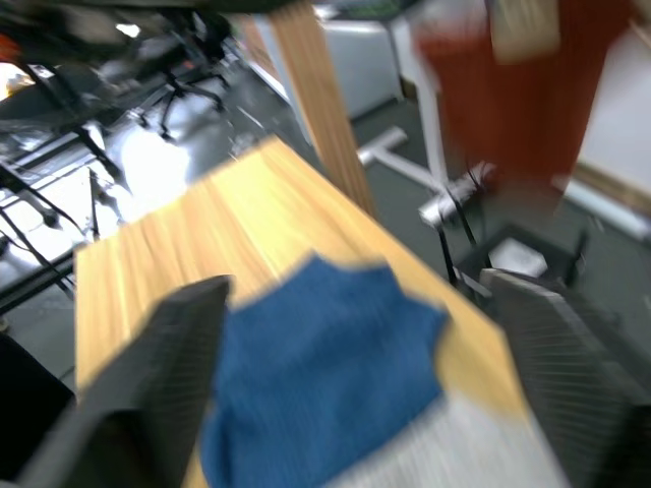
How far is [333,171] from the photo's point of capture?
470 mm

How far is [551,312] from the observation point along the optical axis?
7.5cm

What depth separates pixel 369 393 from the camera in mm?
264

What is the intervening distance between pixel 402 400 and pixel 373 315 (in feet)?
0.23

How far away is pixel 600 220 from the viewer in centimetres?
105.9

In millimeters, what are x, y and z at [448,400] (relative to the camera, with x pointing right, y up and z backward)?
(77, -100, -249)

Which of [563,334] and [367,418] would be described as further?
[367,418]

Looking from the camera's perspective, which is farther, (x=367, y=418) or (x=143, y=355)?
(x=367, y=418)

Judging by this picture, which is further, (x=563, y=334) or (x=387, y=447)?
(x=387, y=447)

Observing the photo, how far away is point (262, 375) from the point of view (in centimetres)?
29.5

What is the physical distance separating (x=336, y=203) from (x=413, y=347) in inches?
8.21

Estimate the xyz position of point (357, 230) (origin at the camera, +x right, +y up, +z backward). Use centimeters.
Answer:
(3.1, 1.1, -39.7)

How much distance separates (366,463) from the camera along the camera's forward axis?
0.24 metres

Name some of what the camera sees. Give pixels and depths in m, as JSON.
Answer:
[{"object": "blue sock", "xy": [326, 377], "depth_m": 0.281}]

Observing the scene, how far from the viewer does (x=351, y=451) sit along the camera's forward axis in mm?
242

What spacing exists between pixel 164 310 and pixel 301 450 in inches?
8.17

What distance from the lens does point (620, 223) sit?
3.303ft

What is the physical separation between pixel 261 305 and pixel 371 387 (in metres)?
0.13
